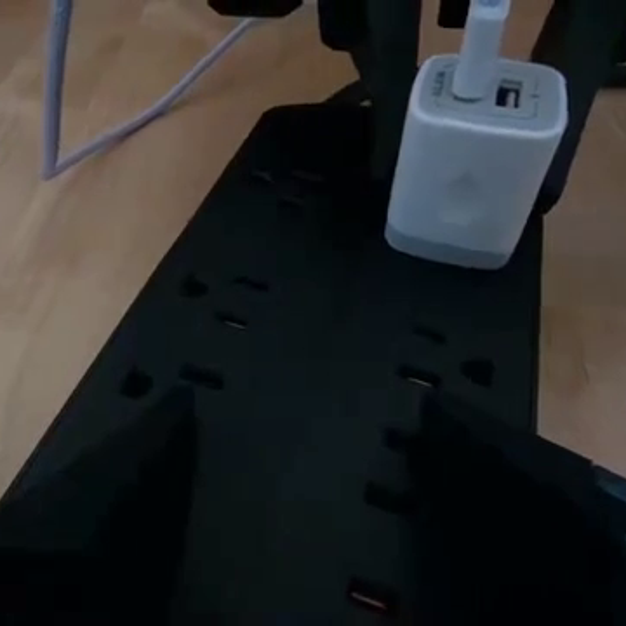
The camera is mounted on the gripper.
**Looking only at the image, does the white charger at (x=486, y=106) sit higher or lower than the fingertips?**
In the image, the white charger at (x=486, y=106) appears higher than the fingertips.

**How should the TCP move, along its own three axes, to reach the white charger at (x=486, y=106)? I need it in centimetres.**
Move the gripper 3 cm right, 6 cm up and 2 cm forward.

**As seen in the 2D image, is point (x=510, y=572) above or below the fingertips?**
Point (x=510, y=572) appears below the fingertips in the 2D image.

